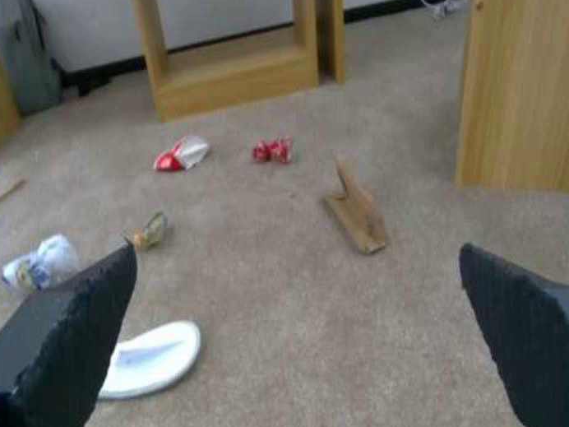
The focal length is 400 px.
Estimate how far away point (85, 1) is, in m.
1.803
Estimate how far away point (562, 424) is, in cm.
8.7
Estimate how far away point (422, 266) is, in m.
0.745
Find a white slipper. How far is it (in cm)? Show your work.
Pixel: (150, 362)
Endpoints: (138, 336), (159, 389)
Size in the image = sqrt((159 - 138)^2 + (389 - 336)^2) = 57 px
Physical size ≈ 9.3 cm
Distance = focal length * physical size / size in the image = 400 * 9.3 / 57 = 65.3 cm
